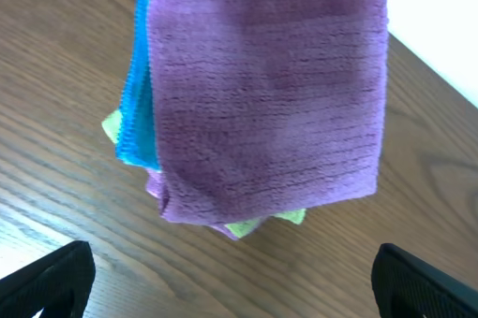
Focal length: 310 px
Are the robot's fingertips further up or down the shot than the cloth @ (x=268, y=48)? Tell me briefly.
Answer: In the shot, the robot's fingertips appear further down.
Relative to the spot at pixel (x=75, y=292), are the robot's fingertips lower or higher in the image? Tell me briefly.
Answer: The robot's fingertips are higher in the image.
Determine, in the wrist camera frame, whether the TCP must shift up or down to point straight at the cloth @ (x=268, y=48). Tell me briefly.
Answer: Looks like up.
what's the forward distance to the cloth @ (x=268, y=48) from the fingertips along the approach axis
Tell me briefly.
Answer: 4.5 inches ahead.
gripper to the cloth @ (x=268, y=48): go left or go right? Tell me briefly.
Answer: Easy: right.
